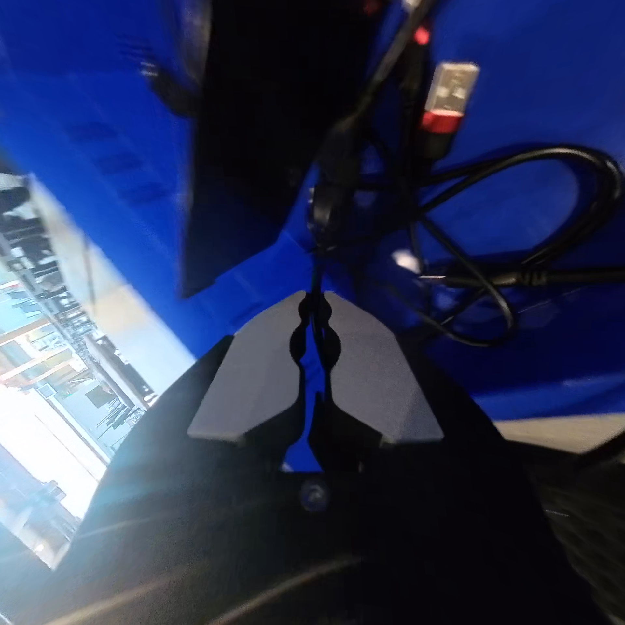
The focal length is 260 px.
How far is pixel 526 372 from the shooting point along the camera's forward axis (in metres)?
0.096

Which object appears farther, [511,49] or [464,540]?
[511,49]

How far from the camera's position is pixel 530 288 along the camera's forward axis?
4.54 inches

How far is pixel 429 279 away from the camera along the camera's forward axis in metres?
0.129

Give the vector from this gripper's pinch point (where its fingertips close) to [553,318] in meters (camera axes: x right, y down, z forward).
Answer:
(0.095, 0.011, -0.040)

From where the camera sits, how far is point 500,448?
0.062m

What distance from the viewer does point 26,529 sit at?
3633 mm

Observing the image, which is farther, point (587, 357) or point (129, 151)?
point (129, 151)

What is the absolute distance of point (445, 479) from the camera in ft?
0.181

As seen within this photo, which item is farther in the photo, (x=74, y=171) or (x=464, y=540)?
(x=74, y=171)

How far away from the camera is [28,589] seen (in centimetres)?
289.3

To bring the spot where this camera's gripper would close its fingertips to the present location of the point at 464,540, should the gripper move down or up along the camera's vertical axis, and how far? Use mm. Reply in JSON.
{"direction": "down", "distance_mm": 47}

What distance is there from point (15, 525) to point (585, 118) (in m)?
6.094

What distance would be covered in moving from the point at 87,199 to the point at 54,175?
0.69 inches

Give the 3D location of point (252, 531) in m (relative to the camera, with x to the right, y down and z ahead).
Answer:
(-0.010, 0.038, 0.045)

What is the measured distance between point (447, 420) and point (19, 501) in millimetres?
6156

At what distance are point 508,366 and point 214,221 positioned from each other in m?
0.131

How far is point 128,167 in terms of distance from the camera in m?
0.152

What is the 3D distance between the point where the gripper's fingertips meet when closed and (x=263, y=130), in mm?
78

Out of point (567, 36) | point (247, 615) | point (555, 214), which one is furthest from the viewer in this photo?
point (555, 214)

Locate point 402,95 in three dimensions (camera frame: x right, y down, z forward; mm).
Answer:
(35, -85, 103)

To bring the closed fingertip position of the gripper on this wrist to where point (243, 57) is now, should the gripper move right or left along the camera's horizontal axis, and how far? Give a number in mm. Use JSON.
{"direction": "left", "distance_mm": 18}

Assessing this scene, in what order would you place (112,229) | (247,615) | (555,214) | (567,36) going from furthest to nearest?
(112,229) → (555,214) → (567,36) → (247,615)

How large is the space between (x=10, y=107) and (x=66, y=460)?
622.4cm

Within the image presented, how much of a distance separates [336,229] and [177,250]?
9.2cm

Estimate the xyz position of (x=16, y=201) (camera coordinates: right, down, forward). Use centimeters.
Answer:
(-288.9, -108.0, 256.2)

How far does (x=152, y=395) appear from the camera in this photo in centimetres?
232.9
